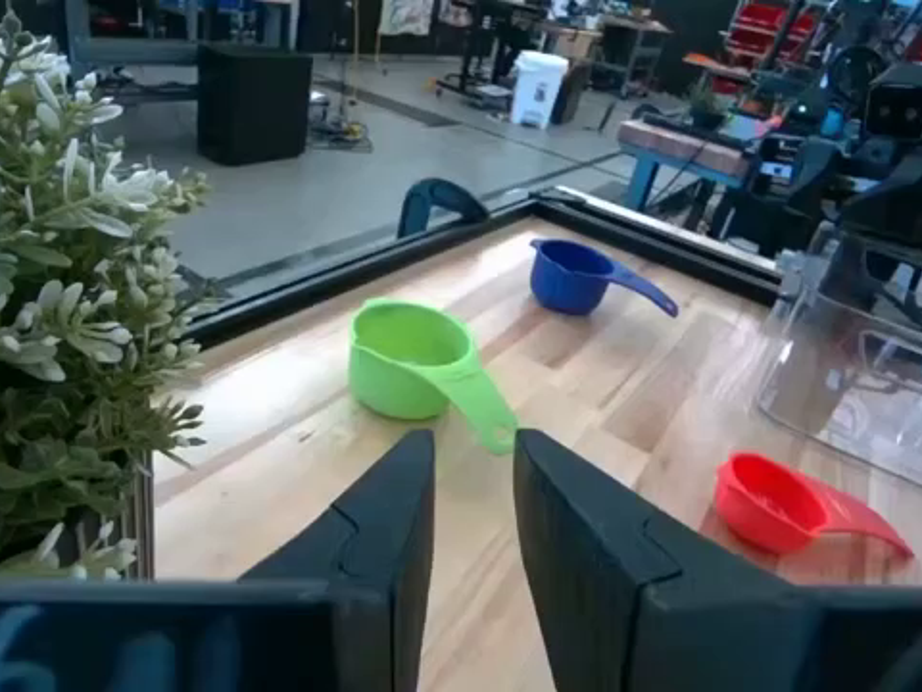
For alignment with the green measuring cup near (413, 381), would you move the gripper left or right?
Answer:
left
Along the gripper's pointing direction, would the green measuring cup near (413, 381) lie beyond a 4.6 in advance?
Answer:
yes
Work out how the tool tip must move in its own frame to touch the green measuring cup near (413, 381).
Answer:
left 0.7 in; down 3.5 in; forward 9.8 in
